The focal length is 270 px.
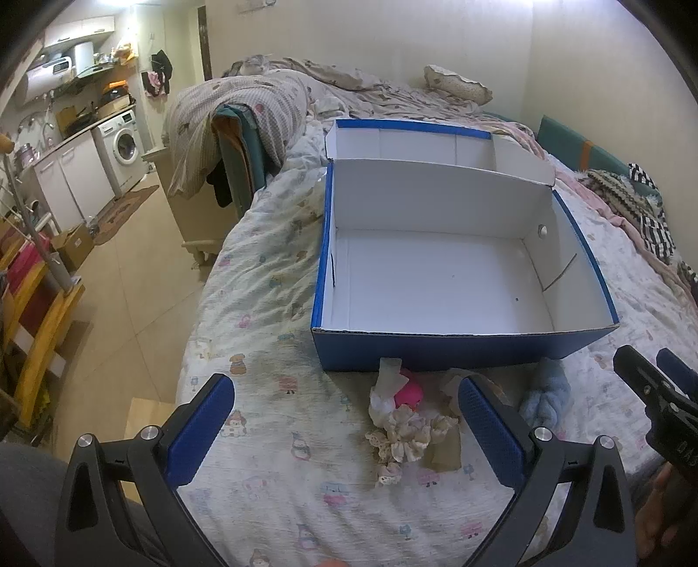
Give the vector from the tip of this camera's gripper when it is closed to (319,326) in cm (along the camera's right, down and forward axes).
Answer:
(-2.0, -1.2, 6.8)

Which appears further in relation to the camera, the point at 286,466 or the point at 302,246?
the point at 302,246

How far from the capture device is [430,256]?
37.2cm

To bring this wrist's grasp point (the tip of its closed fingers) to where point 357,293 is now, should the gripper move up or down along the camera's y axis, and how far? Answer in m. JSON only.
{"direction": "up", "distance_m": 0.039}

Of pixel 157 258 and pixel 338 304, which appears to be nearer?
pixel 338 304

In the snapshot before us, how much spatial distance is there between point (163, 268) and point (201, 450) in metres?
1.35

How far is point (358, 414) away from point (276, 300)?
7.14 inches

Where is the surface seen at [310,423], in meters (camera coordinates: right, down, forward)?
(-0.035, 0.125, 0.243)

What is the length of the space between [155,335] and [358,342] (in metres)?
1.02

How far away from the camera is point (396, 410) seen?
229 mm

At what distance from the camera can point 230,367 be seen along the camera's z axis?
26.8cm

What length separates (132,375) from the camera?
758 mm

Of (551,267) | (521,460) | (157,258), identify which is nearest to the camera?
(521,460)

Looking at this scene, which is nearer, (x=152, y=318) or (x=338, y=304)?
(x=338, y=304)

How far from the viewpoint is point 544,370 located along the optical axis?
238mm

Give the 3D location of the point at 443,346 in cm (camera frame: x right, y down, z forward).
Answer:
(7.9, 4.0, 20.5)

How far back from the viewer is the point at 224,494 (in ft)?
0.60

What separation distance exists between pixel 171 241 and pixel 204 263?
382 mm

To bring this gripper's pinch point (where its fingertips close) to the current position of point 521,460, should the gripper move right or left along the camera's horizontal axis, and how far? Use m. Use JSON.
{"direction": "right", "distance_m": 0.052}

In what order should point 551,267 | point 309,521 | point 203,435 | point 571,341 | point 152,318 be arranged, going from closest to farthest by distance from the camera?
point 203,435
point 309,521
point 571,341
point 551,267
point 152,318

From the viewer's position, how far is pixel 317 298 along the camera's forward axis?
0.21 m

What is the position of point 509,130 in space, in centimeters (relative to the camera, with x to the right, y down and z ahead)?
(71.1, -72.6, 84.5)

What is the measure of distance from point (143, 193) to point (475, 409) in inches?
105.71

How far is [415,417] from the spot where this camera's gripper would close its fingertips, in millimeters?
152

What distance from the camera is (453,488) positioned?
0.19 m

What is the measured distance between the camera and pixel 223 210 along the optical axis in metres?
0.82

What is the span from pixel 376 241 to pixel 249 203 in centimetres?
36.8
